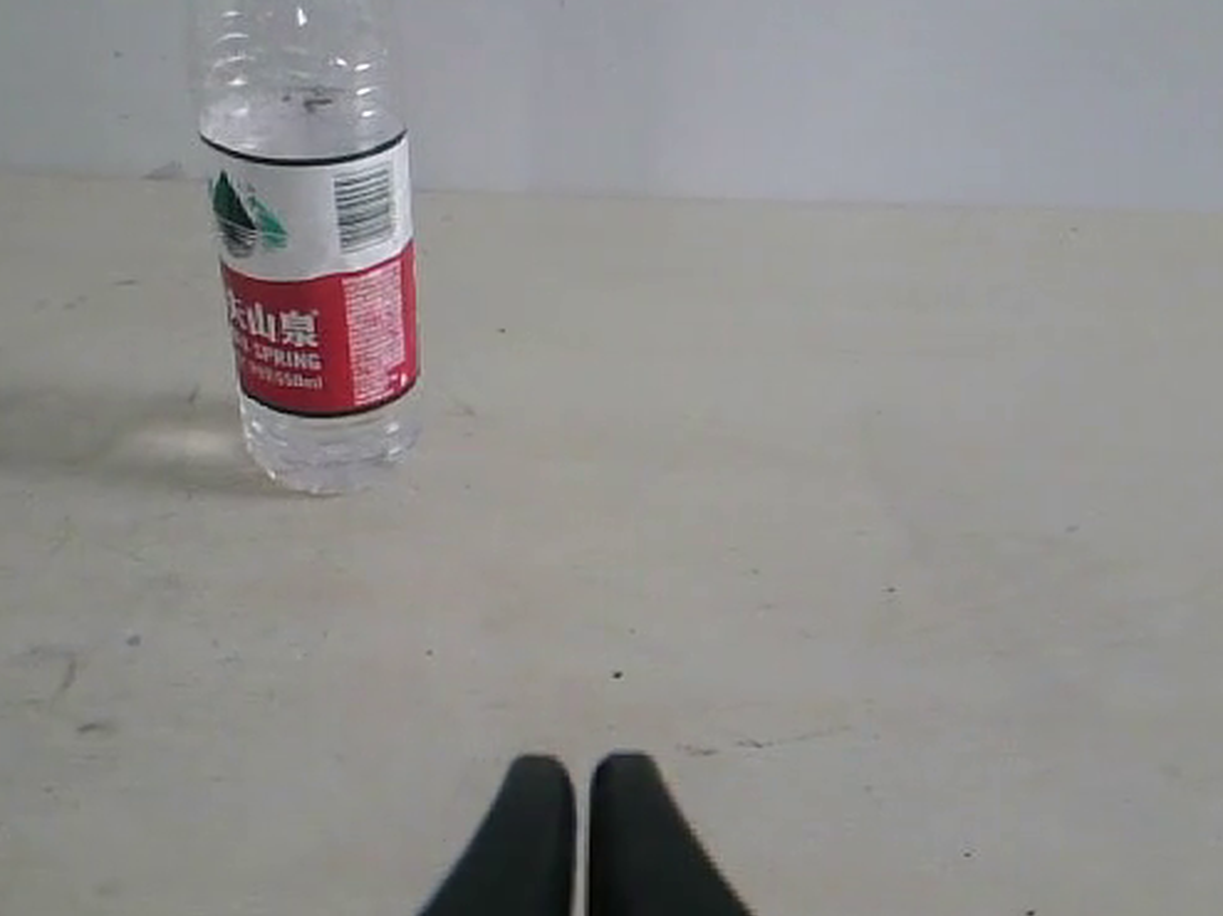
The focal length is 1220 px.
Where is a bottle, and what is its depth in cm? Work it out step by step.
Location: (298, 112)
Edges: (217, 237), (409, 215)
Span in pixels = √((409 − 217)² + (237 − 215)²) = 193 px
True span ≈ 6.1 cm
Distance from the camera = focal length × true span / span in pixels = 1220 × 6.1 / 193 = 38.6 cm
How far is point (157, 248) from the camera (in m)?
0.599
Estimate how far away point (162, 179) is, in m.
0.665
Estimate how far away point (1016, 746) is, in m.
0.352
